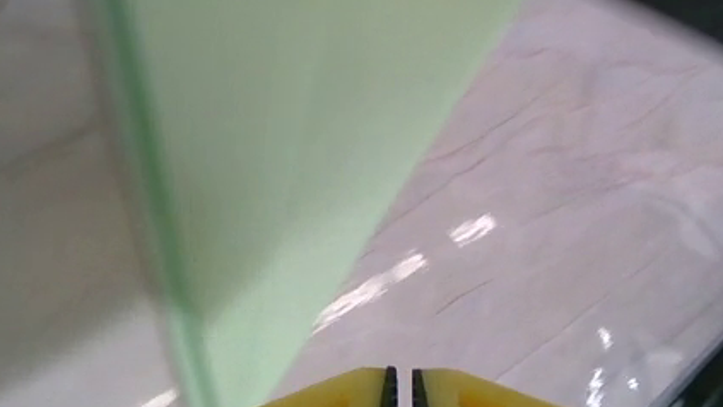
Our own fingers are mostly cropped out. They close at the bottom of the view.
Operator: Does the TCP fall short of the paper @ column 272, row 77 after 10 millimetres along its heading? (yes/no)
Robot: yes
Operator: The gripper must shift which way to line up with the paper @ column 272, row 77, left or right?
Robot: Left, as far as I can tell.
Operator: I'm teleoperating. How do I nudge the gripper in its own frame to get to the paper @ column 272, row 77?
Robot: You'd move 20 millimetres left, 37 millimetres up and 28 millimetres forward.
